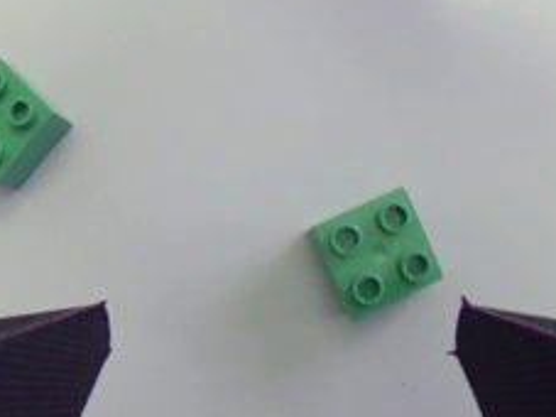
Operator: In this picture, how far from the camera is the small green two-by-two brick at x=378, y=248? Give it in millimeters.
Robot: 163 mm.
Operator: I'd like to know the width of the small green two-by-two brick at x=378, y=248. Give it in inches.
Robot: 1.2 in.
